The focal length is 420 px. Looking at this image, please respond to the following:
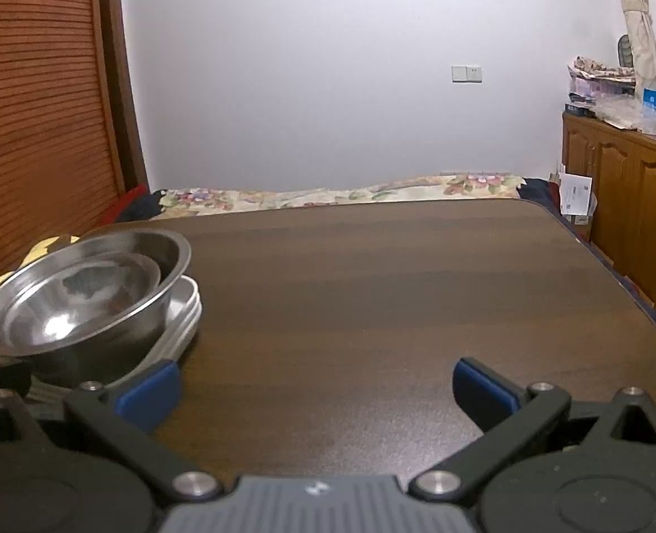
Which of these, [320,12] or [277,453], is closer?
[277,453]

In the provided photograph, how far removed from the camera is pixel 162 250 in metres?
0.306

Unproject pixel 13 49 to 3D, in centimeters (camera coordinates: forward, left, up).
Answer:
(77.8, 86.6, 60.4)

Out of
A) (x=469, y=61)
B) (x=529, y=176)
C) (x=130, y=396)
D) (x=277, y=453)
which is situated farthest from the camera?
(x=529, y=176)

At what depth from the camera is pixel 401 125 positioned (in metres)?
2.181

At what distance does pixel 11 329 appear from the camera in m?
0.238

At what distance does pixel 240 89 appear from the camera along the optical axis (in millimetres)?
2168

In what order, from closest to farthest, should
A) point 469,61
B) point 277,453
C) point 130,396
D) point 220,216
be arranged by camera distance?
1. point 130,396
2. point 277,453
3. point 220,216
4. point 469,61

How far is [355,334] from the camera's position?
29.6 cm

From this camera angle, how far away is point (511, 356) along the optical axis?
0.253 metres

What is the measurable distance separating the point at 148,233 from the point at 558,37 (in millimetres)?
2462

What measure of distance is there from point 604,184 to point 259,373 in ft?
6.589

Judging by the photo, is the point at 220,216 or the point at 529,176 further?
the point at 529,176

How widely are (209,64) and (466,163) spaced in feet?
5.187

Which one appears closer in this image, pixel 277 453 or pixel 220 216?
pixel 277 453

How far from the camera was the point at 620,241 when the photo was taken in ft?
5.060

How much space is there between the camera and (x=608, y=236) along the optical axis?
65.17 inches

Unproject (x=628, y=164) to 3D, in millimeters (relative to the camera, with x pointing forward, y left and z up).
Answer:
(1401, -1296, 439)

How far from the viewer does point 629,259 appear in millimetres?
1464

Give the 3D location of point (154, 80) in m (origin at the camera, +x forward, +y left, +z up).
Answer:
(2.174, 1.048, 1.129)

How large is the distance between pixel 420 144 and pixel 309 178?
26.24 inches

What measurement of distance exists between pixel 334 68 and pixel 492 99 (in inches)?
35.34

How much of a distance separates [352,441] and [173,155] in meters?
2.497
